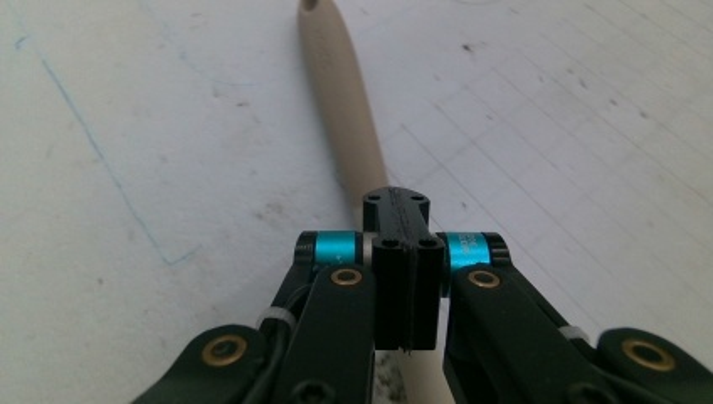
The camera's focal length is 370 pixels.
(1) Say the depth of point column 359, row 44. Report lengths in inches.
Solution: 7 in, roughly.
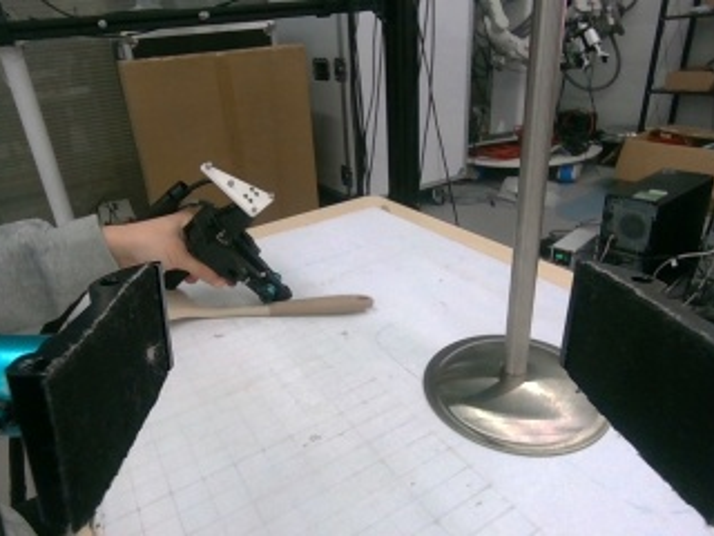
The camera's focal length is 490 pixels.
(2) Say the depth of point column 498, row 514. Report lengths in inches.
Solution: 12 in, roughly.
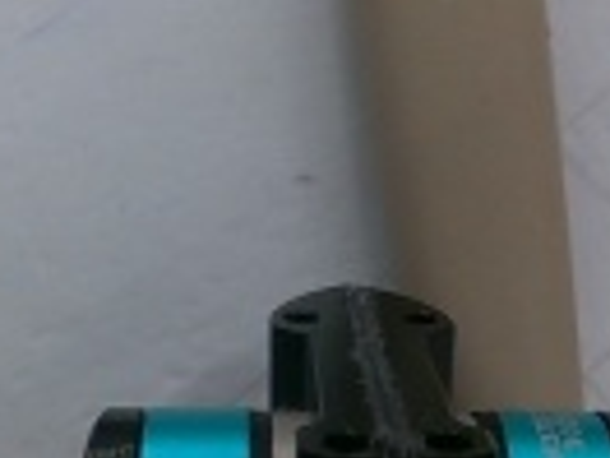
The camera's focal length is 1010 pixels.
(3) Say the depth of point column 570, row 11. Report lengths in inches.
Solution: 5 in, roughly.
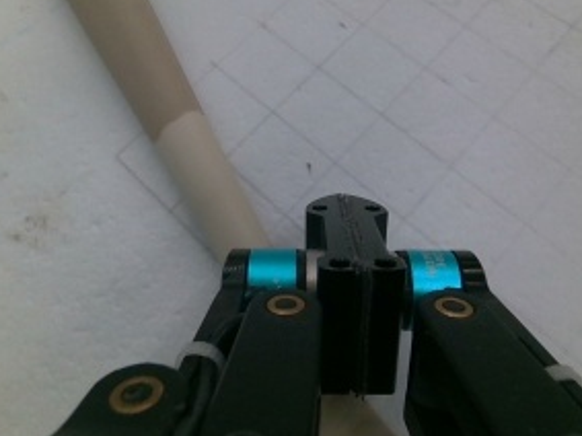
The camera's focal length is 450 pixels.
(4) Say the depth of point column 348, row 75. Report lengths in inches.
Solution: 5 in, roughly.
